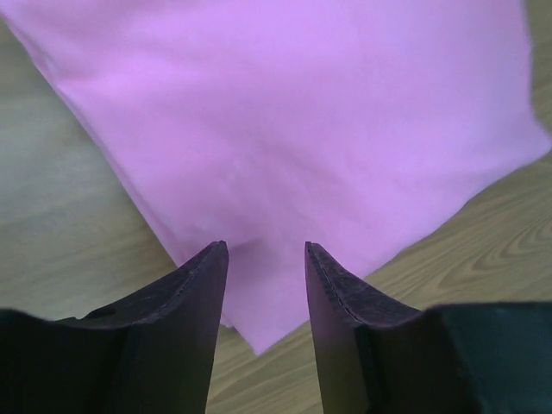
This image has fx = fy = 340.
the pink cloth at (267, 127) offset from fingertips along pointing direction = 69 mm
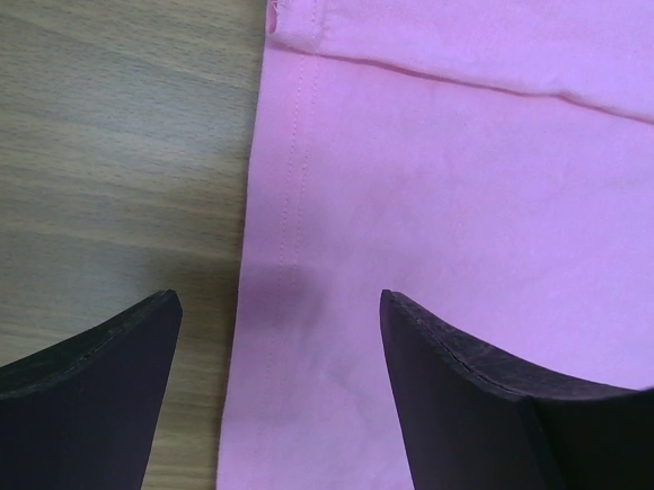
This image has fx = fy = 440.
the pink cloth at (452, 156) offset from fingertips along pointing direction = 65 mm
